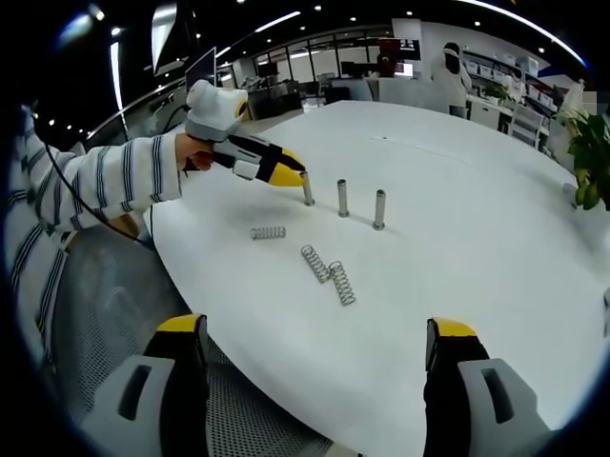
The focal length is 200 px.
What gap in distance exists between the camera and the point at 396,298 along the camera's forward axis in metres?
0.20

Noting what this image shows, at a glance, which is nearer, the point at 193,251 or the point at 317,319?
the point at 317,319

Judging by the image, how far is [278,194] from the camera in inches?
14.58

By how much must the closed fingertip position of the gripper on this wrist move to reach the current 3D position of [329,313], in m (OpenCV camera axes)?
(0.014, 0.023, 0.074)

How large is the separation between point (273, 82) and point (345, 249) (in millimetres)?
5303

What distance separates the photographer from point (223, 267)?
267mm

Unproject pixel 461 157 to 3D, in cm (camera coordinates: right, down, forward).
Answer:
(38.9, -19.6, 39.5)

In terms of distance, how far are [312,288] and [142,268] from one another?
297 mm

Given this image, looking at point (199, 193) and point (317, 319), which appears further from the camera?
point (199, 193)

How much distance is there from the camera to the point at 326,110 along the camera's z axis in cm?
86.2

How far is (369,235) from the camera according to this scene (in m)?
0.27

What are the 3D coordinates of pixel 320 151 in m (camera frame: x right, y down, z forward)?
(0.021, -0.205, 0.486)

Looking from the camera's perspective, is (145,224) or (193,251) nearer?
(193,251)

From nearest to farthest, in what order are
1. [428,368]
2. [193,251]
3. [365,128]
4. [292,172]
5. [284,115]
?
[428,368] → [292,172] → [193,251] → [365,128] → [284,115]

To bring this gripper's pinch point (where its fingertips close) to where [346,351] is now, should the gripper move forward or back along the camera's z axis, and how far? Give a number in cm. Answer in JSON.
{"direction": "forward", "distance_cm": 4.2}

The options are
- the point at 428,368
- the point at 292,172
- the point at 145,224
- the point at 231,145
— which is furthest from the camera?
the point at 145,224

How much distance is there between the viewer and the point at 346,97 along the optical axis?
3728 millimetres

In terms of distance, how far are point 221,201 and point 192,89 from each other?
0.26 m

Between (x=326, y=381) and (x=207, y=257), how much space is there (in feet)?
0.80

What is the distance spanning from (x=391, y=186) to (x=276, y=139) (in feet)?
1.49

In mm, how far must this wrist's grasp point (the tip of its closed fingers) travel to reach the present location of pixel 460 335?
89

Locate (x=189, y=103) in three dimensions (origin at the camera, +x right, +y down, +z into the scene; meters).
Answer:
(-0.146, -0.153, 0.170)

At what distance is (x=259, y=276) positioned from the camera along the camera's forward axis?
24.7cm

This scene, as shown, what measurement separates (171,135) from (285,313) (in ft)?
0.95

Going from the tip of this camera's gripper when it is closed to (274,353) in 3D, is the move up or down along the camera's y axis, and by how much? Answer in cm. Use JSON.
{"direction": "down", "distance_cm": 6.1}

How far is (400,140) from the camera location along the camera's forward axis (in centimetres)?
48.7

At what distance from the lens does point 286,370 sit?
161mm
